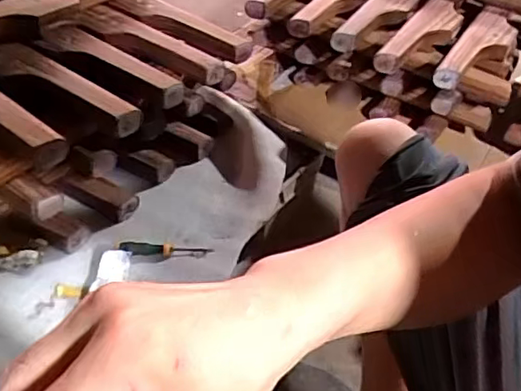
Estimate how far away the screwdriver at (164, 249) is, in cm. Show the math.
Edge pixels: (119, 245), (212, 252)
Real size parallel to the image plane ≈ 13.7 cm
Size in the image = √((212 - 119)² + (252 - 245)²) = 93 px
Focal length ≈ 560 px
Depth = focal length · real size / size in the image = 560 · 13.7 / 93 = 82.5 cm
